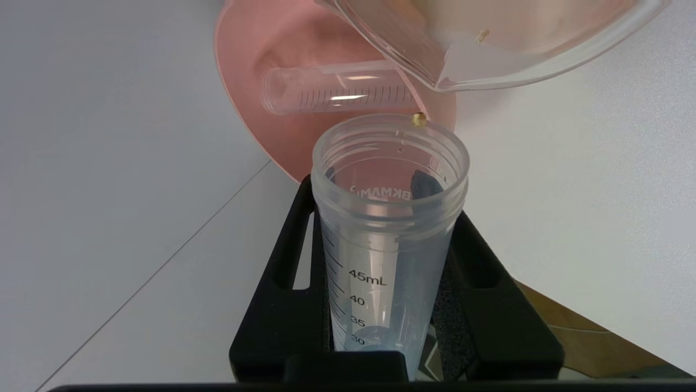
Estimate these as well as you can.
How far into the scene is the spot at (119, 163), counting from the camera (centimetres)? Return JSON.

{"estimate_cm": 26.0}

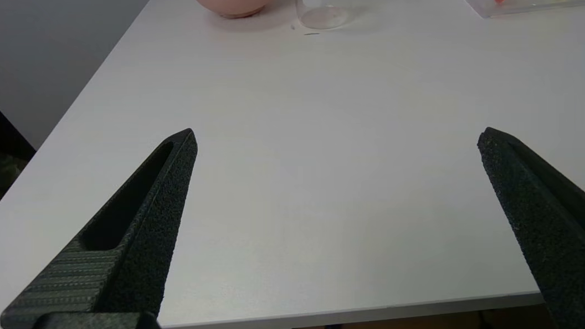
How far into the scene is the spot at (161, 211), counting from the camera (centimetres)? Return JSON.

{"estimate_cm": 9.1}

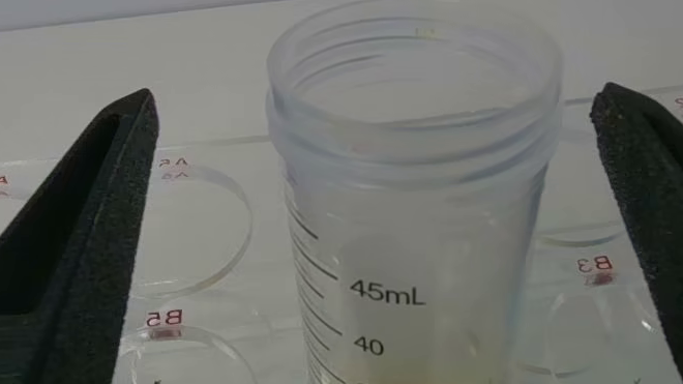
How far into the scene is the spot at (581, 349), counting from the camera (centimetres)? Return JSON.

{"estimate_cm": 17.5}

